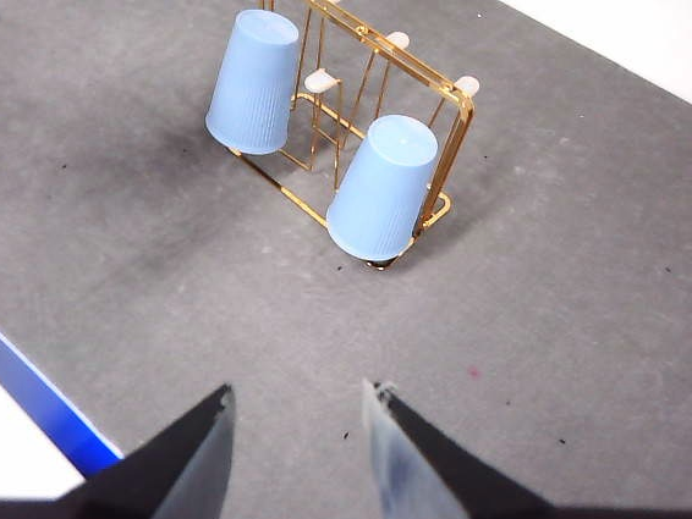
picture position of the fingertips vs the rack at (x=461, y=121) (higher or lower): Lower
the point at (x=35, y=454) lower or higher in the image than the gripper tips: Lower
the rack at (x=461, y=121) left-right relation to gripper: Right
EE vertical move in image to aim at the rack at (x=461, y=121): Up
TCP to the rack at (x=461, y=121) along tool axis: 13.0 in
